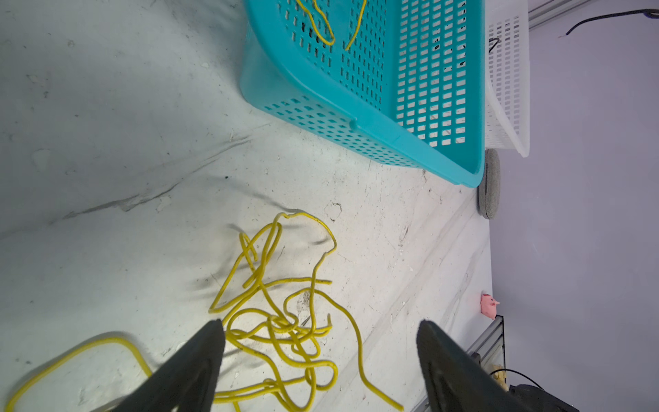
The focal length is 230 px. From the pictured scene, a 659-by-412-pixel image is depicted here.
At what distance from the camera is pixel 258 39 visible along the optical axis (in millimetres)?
86

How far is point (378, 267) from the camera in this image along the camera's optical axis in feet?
0.953

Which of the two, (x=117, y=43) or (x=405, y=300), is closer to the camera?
(x=117, y=43)

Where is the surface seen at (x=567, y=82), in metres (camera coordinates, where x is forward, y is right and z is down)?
(0.548, 0.576, -0.264)

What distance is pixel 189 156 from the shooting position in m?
0.161

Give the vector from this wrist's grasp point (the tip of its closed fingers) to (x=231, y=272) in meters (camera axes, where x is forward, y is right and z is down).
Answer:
(0.080, -0.068, -0.002)

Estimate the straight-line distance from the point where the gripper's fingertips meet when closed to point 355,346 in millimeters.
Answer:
196

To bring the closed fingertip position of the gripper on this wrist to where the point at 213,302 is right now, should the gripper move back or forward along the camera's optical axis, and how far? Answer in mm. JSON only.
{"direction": "forward", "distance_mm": 72}

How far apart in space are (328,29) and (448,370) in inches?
10.96

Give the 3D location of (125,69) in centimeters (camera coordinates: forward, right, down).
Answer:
(14.0, -12.0, -7.5)

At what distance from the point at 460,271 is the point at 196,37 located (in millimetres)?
526

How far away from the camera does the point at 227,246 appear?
0.175m

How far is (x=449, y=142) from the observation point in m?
0.266

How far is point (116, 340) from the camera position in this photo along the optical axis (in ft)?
0.433

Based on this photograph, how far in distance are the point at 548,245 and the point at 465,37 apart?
22.23 inches

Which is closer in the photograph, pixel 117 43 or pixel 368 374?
pixel 117 43

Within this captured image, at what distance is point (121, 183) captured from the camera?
0.450 ft

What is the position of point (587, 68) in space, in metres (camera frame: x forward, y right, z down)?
(0.525, 0.597, -0.284)

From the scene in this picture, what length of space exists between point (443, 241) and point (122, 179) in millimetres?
445

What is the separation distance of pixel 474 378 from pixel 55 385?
0.190m

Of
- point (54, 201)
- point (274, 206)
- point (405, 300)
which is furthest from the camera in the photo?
point (405, 300)

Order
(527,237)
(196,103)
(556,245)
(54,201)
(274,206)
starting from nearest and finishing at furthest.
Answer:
(54,201), (196,103), (274,206), (556,245), (527,237)

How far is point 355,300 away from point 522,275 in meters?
0.599

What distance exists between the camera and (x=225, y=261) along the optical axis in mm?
173

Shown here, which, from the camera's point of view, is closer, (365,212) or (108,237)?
(108,237)

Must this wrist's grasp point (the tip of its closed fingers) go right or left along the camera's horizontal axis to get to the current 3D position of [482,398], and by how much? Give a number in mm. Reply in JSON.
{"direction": "right", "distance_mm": 42}

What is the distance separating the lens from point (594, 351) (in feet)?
1.692
